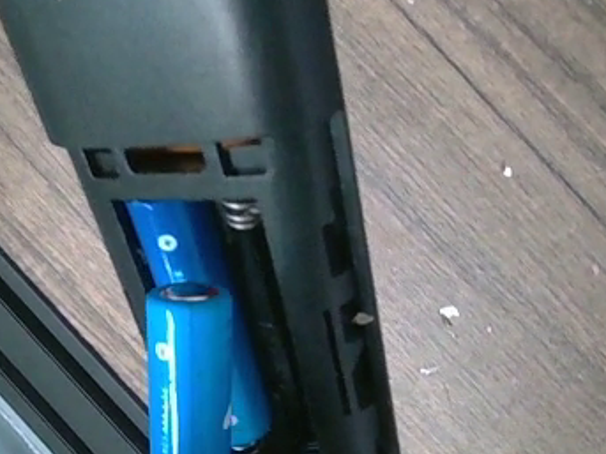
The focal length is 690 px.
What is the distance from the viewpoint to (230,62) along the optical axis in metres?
0.07

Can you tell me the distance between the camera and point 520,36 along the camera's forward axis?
21.6cm

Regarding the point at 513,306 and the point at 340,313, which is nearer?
the point at 340,313

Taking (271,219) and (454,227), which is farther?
(454,227)

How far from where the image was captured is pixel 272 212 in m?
0.08

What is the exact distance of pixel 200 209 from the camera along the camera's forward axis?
0.281ft

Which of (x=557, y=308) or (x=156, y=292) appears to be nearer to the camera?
(x=156, y=292)

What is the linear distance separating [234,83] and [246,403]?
48 mm

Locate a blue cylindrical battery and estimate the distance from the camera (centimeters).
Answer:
(191, 408), 7.8 centimeters

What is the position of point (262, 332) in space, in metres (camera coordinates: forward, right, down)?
(0.093, -0.006, 0.014)

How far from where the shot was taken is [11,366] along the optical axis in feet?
0.98

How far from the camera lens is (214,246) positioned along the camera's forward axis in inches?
3.47

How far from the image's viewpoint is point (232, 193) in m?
0.08

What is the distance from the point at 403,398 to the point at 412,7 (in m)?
0.13

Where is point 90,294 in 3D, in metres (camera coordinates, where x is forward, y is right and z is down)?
(0.279, -0.089, 0.028)

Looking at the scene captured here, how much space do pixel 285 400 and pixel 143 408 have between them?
8.07 inches

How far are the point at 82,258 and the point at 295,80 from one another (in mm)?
228

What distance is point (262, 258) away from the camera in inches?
3.41

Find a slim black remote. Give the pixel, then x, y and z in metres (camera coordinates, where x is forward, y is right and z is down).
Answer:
(154,20), at (0.068, -0.015, -0.020)
